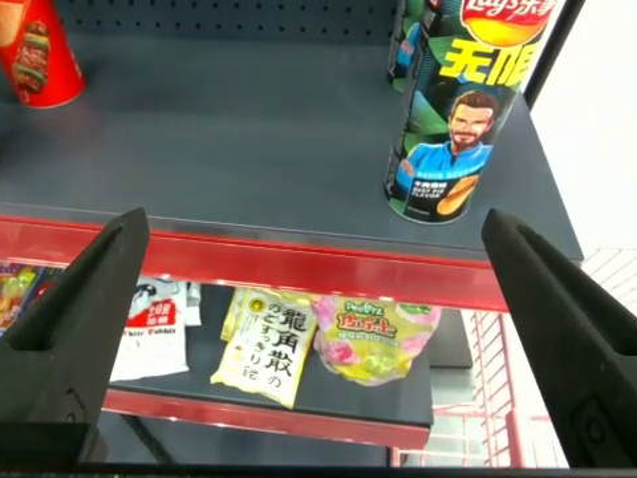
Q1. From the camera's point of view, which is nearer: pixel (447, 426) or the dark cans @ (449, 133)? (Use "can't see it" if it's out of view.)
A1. The dark cans @ (449, 133) sits closer.

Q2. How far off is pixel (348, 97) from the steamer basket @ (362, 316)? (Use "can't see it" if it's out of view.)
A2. can't see it

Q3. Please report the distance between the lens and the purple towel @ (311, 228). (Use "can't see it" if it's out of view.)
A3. can't see it

